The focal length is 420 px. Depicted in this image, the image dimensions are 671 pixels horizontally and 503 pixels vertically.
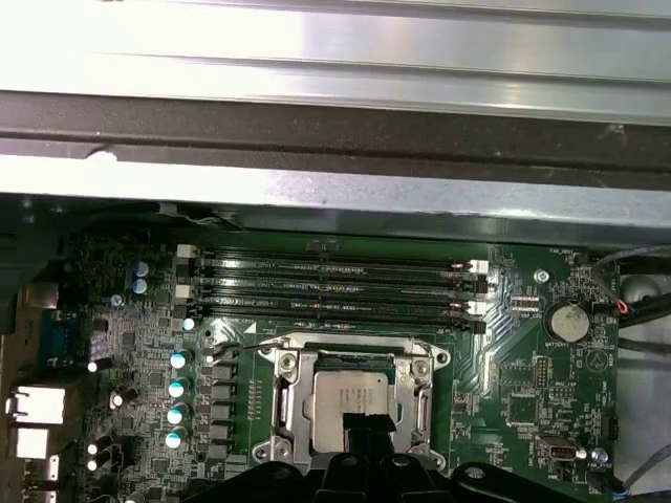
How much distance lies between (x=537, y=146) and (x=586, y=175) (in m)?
0.011

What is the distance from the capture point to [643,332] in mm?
239

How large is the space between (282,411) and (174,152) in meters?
0.173

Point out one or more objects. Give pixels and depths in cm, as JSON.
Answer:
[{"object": "cpu", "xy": [351, 398], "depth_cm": 21.3}, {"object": "cover", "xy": [420, 405], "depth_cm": 21.5}]

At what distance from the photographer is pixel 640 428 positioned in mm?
235

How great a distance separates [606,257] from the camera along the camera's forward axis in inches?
8.09

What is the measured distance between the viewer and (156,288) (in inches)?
8.80

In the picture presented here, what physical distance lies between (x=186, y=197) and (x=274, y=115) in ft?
0.072

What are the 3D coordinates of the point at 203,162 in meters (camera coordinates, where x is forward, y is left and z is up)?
(0.075, 0.024, 0.017)

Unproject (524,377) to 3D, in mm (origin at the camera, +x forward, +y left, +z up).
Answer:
(222, -102, -65)

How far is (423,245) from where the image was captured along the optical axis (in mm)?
223

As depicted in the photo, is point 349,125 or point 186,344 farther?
point 186,344

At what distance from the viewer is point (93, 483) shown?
21.8cm

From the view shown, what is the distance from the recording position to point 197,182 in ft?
0.248

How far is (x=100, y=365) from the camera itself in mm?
214

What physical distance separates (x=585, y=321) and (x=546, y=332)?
0.066ft

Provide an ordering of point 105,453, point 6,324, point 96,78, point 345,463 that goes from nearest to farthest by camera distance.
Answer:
point 96,78
point 345,463
point 6,324
point 105,453

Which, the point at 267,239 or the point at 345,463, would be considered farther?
the point at 267,239
